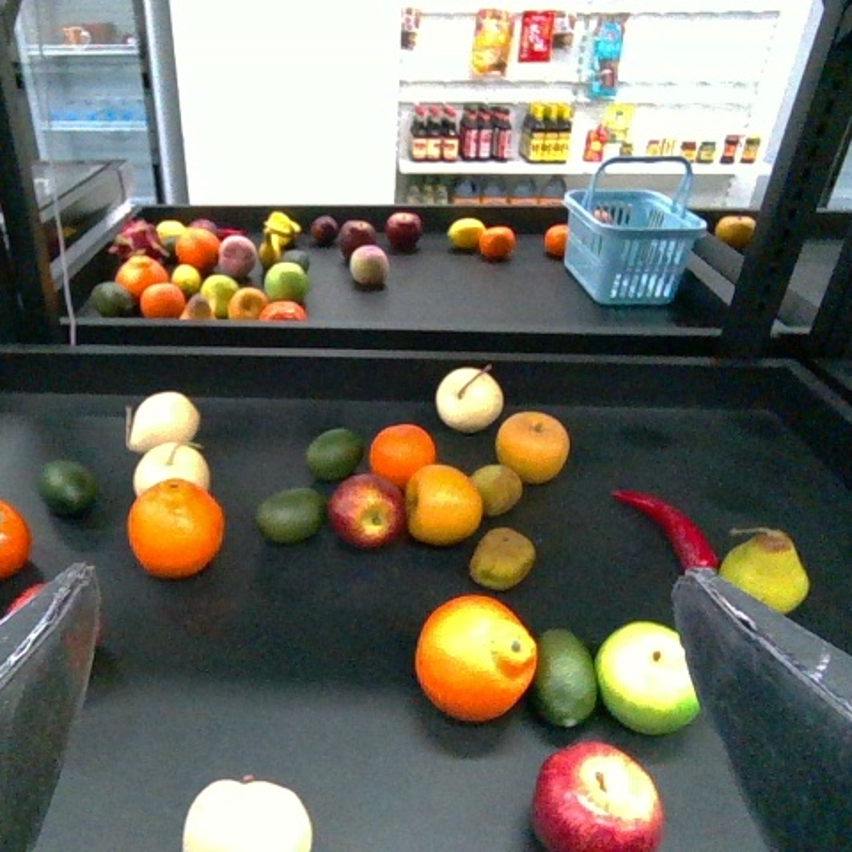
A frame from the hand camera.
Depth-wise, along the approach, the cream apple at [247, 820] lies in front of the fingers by 18.7 centimeters.
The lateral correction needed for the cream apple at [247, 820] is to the left.
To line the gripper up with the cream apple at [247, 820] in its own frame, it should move 5.7 centimeters to the left and 36.6 centimeters down.
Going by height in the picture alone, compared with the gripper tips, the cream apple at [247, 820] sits lower.
